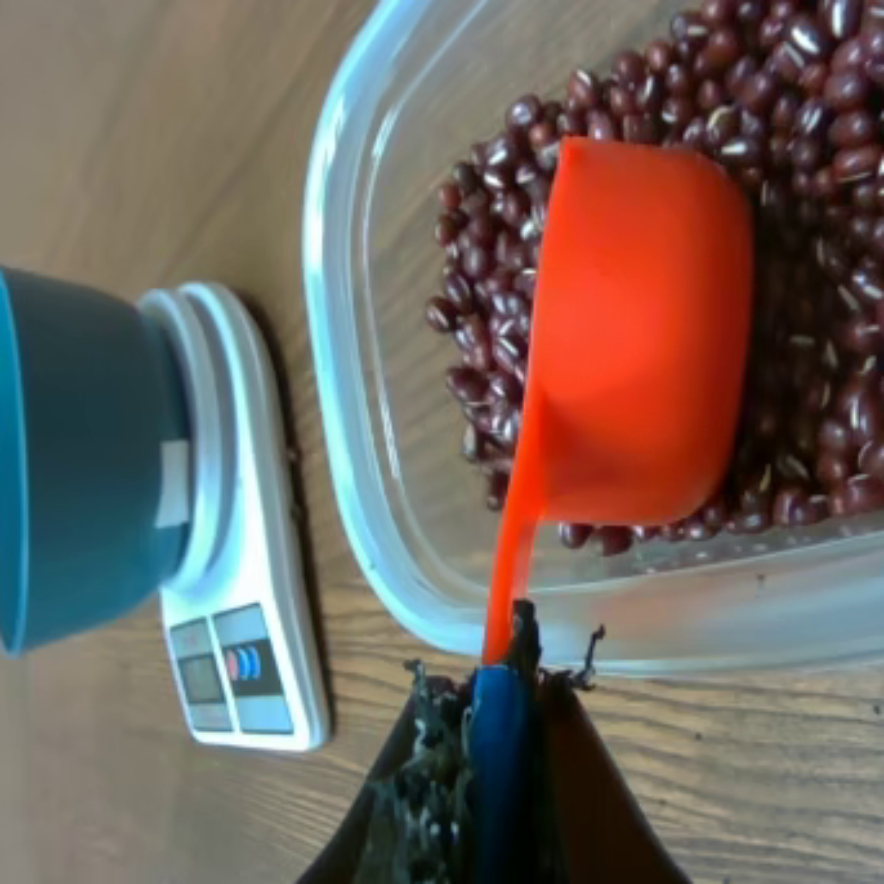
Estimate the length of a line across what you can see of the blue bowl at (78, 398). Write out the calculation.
True span ~ 13.9 cm
Edges: (76, 284), (90, 626)
Apparent span = sqrt((90 - 76)**2 + (626 - 284)**2) = 342 px
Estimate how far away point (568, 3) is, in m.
0.223
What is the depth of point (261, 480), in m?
0.345
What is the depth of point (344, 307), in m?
0.171
